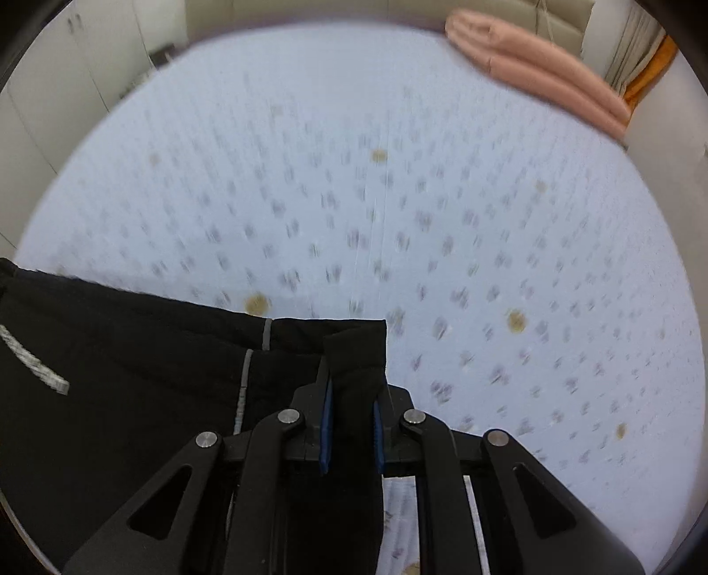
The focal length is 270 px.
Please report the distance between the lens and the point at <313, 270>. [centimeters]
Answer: Around 19.7 centimetres
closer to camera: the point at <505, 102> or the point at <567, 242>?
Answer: The point at <567, 242>
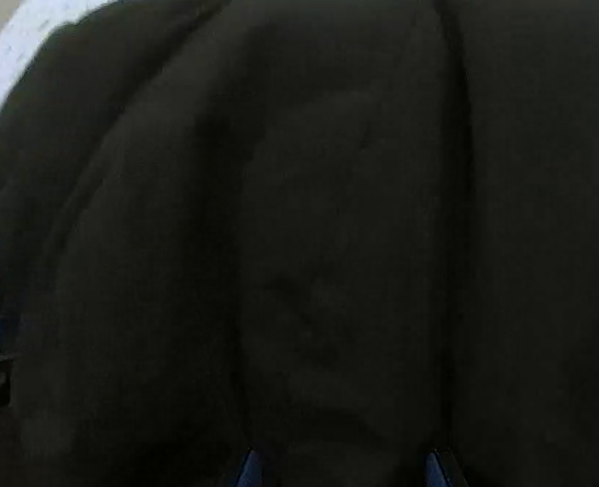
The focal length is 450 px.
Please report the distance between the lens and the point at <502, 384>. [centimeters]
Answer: Around 9.3 centimetres
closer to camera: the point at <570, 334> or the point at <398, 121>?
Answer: The point at <570, 334>
